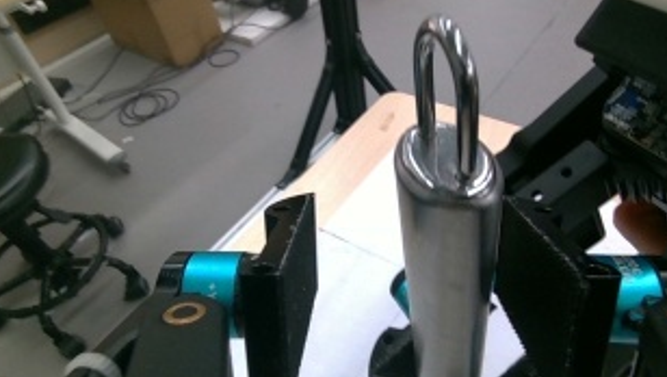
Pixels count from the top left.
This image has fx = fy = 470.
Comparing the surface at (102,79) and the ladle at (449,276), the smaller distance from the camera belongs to the ladle at (449,276).
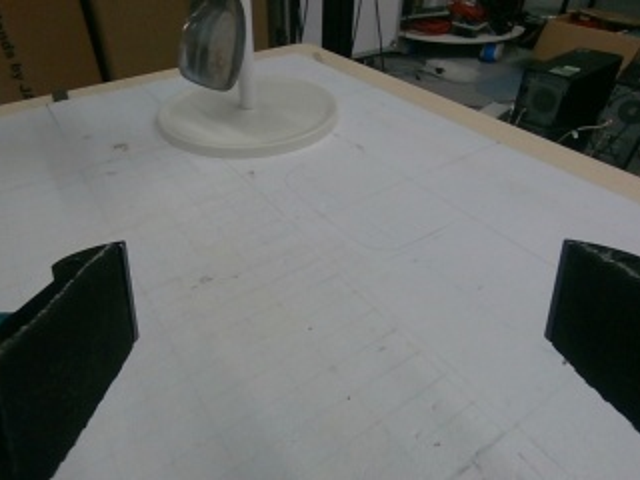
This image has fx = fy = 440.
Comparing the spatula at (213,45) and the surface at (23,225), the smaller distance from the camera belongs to the surface at (23,225).
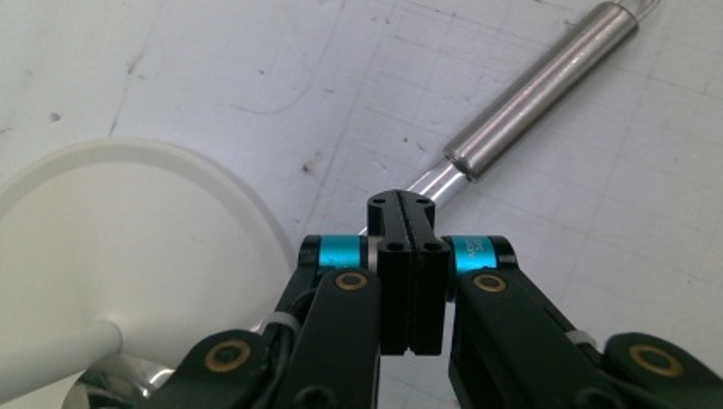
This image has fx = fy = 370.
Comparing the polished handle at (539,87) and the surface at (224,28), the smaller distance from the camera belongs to the polished handle at (539,87).
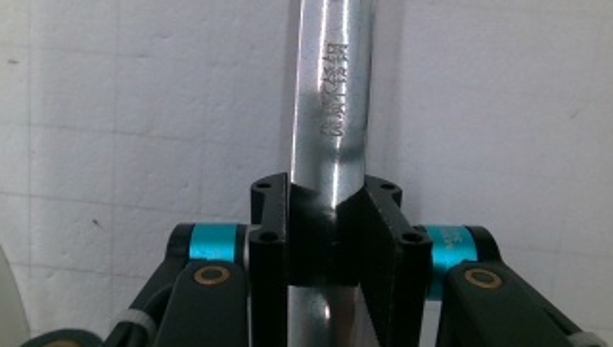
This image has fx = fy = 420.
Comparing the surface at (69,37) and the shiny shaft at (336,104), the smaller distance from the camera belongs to the shiny shaft at (336,104).
